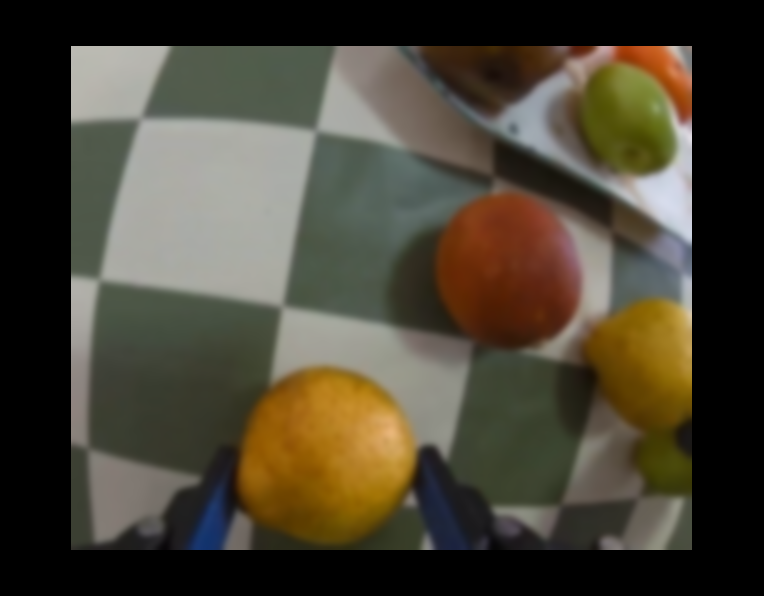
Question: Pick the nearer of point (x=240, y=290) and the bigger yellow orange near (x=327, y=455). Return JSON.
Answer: {"answer": "bigger yellow orange near (x=327, y=455)"}

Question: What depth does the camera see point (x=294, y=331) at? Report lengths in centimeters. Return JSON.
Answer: {"answer_cm": 14.2}

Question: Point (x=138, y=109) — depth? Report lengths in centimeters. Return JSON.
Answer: {"answer_cm": 13.1}

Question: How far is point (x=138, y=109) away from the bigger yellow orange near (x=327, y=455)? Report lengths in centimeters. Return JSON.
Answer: {"answer_cm": 16.6}

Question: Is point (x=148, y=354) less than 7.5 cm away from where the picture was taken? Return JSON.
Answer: {"answer": false}

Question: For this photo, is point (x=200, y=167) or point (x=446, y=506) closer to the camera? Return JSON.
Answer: {"answer": "point (x=446, y=506)"}

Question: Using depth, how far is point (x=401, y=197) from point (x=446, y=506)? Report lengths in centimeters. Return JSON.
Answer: {"answer_cm": 11.8}

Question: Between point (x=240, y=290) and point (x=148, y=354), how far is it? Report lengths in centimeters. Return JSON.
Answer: {"answer_cm": 4.6}

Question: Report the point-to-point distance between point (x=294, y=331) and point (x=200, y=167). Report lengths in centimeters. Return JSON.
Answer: {"answer_cm": 8.0}

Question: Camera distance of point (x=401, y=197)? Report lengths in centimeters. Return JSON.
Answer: {"answer_cm": 15.4}

